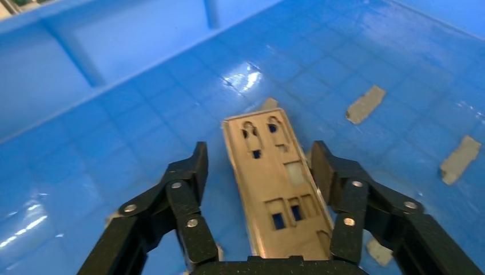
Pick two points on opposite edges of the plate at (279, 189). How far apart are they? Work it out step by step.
Real size ≈ 4.5 cm
Opposite edges: (241, 197), (313, 179)
Size in the image = sqrt((313 - 241)^2 + (197 - 179)^2) = 74 px
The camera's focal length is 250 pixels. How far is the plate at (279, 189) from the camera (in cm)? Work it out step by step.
Depth = focal length * real size / size in the image = 250 * 4.5 / 74 = 15.2 cm
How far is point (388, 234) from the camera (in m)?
0.103
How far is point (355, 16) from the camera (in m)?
0.260
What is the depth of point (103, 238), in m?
0.085
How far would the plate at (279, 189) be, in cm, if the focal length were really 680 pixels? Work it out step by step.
Depth = focal length * real size / size in the image = 680 * 4.5 / 74 = 41.4 cm
